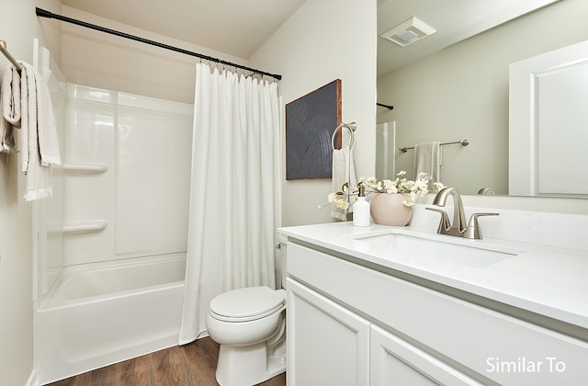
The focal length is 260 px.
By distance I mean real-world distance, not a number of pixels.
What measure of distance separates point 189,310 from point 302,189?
1.18 meters

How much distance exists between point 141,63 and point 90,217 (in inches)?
56.3

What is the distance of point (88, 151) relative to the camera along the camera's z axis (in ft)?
6.77

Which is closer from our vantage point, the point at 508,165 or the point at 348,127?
the point at 508,165

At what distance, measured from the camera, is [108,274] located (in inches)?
82.0

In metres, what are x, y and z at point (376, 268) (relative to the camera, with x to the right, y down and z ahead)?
(0.24, 0.22, 0.76)

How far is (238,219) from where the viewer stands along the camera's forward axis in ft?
6.63

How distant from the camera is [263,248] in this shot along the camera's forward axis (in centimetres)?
211

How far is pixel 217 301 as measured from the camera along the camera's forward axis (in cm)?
151

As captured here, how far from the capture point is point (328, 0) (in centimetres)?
170

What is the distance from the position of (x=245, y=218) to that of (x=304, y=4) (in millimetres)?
1671

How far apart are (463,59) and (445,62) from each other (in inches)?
3.1

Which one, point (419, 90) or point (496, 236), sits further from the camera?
point (419, 90)

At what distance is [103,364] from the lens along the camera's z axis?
1.58 metres

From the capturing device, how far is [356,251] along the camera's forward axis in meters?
0.79

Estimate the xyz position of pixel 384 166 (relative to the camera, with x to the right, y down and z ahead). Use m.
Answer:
(0.48, -0.14, 1.39)

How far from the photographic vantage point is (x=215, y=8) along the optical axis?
6.63ft

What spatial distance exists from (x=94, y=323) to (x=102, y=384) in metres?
0.33

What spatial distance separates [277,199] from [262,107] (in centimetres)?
77

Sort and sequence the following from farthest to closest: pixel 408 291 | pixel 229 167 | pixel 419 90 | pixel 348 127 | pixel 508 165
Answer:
1. pixel 229 167
2. pixel 348 127
3. pixel 419 90
4. pixel 508 165
5. pixel 408 291

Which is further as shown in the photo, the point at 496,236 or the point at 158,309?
the point at 158,309

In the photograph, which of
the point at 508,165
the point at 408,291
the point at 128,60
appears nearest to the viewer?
the point at 408,291

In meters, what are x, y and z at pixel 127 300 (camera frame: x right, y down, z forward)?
(-1.05, 0.67, 1.64)
